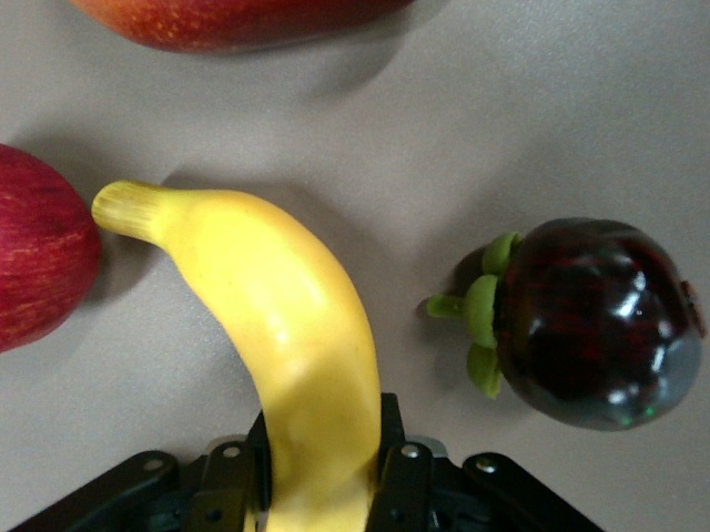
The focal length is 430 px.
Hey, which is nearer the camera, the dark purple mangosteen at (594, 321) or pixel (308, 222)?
dark purple mangosteen at (594, 321)
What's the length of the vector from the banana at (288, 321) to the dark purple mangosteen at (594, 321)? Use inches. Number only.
3.0
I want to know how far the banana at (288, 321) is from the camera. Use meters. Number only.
0.108
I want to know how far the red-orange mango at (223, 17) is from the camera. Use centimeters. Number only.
11.2
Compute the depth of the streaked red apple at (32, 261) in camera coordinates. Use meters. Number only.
0.120
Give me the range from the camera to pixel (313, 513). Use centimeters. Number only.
11.2
